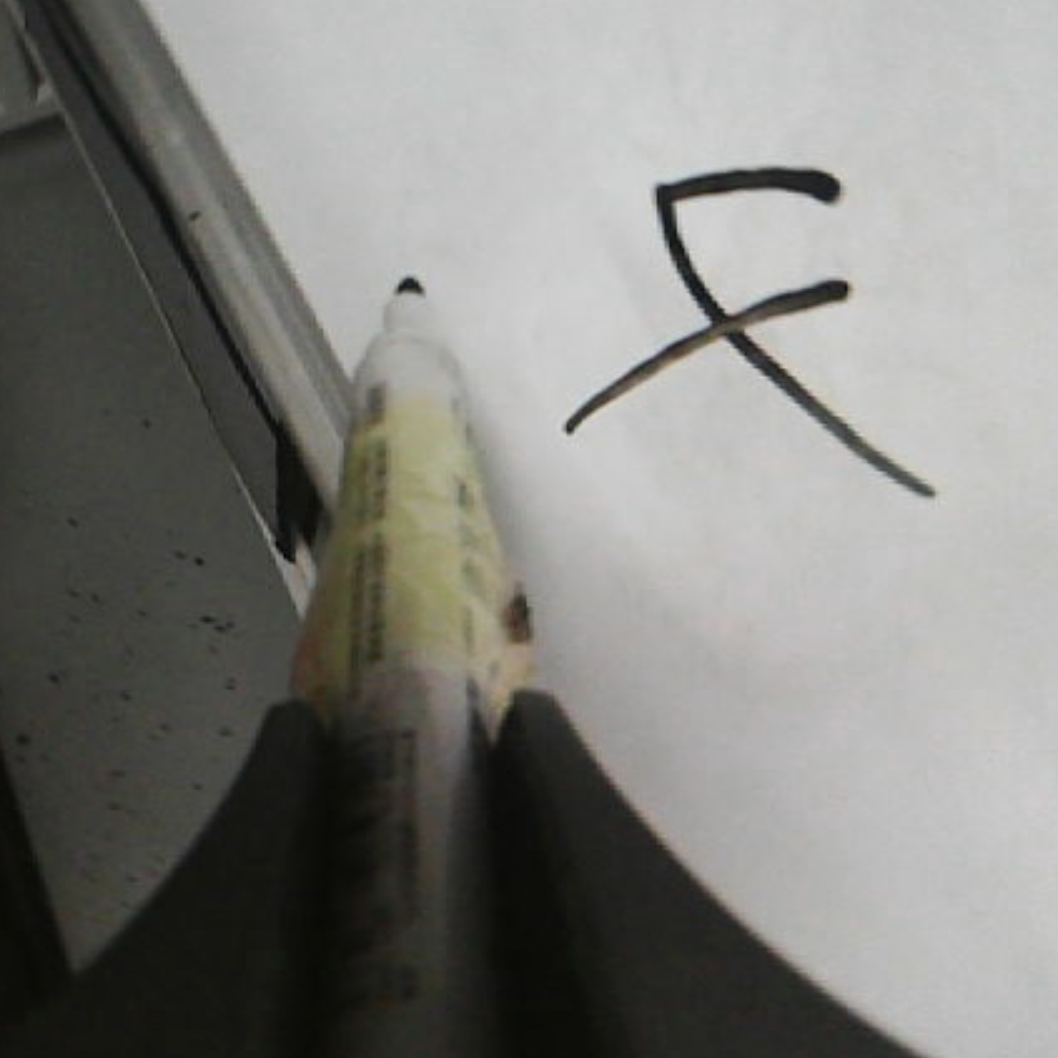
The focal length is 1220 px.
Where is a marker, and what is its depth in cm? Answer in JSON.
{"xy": [414, 638], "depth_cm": 11.9}
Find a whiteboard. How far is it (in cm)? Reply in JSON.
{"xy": [911, 720], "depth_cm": 20.7}
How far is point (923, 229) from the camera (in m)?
0.200
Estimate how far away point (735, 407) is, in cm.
22.2
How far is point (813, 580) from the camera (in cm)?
21.6
